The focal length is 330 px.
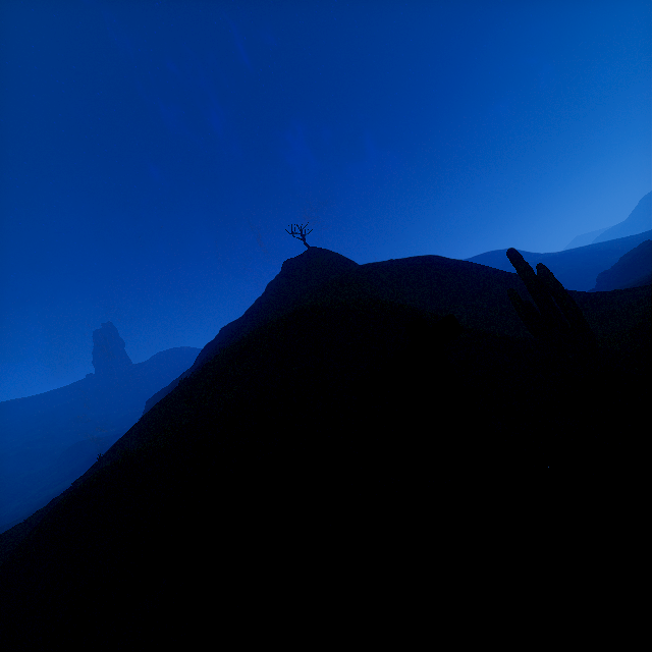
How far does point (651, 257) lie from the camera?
59.7 m

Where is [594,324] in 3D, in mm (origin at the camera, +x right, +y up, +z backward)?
(14320, 82, -17391)

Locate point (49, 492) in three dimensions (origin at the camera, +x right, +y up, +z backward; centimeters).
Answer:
(-6183, -3723, -7288)

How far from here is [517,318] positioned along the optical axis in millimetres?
21328

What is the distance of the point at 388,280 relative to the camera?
2628 centimetres

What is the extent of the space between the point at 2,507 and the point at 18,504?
4939 mm

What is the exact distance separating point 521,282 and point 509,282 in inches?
31.2

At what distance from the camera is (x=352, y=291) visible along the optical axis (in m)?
20.2

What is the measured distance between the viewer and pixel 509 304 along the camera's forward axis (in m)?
23.5

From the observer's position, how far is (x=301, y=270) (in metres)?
36.5

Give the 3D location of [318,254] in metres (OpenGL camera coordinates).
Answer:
(-0.86, 8.12, -36.84)

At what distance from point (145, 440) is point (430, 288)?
76.7 ft

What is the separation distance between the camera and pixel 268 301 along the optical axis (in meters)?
36.7

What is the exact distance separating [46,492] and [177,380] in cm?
4853

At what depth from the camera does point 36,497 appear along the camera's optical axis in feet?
238

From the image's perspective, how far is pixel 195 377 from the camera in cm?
1720

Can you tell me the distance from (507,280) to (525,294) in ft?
9.24
